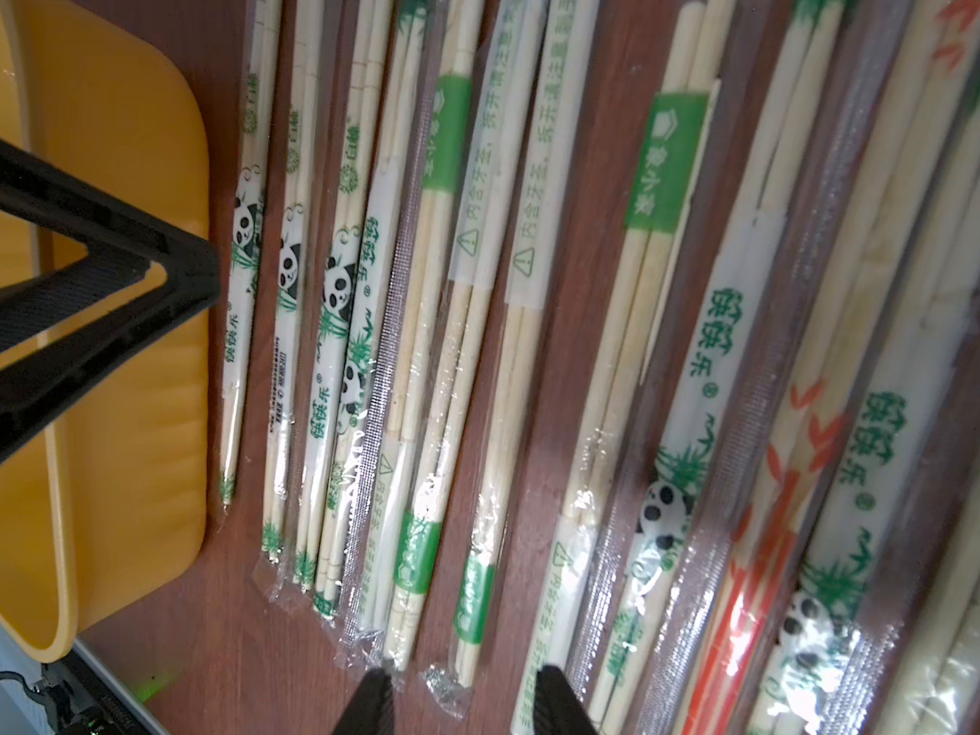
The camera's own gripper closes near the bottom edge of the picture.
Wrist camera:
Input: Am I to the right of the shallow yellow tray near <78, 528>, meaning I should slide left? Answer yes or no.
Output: yes
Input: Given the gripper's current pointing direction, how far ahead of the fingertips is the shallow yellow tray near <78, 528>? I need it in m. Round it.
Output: 0.08 meters
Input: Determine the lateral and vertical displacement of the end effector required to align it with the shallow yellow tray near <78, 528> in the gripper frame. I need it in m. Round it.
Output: left by 0.14 meters, down by 0.02 meters
